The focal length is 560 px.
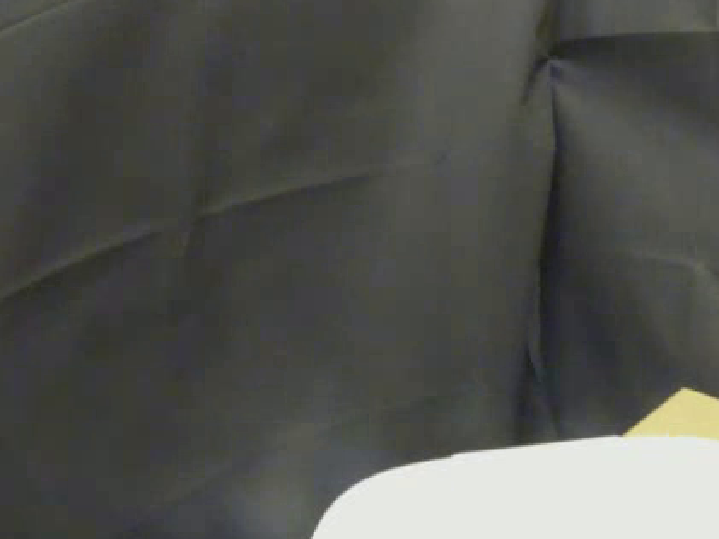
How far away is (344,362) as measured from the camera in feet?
1.996

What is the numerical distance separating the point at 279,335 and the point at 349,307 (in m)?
0.083

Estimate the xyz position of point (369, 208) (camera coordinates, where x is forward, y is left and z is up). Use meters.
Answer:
(0.583, -0.008, 0.072)

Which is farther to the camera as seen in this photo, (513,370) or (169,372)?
(513,370)

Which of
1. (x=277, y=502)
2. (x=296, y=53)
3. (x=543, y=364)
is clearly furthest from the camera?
(x=543, y=364)

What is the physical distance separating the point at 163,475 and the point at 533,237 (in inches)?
21.19

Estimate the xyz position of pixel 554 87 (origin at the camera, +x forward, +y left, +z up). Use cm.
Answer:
(60.8, -20.7, 25.9)

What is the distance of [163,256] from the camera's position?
53.8 cm

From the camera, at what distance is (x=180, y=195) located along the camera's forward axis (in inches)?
20.93

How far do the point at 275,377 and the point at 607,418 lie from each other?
43.8 centimetres

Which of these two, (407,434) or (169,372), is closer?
(169,372)

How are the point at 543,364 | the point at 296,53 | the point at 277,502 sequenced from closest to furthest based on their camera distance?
the point at 296,53 < the point at 277,502 < the point at 543,364

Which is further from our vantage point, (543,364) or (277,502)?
(543,364)

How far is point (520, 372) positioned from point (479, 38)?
47.3 centimetres

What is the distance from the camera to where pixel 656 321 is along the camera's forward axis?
1.841 feet

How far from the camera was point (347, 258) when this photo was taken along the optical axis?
0.589 meters

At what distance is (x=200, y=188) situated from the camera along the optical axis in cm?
53.6

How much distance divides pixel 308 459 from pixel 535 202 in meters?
0.436

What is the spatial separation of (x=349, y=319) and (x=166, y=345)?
20.6 centimetres

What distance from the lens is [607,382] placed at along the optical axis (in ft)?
2.078

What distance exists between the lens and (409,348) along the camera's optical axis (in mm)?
622

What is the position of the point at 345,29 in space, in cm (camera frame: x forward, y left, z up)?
(53.5, 4.6, 28.4)

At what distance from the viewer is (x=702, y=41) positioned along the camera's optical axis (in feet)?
1.521
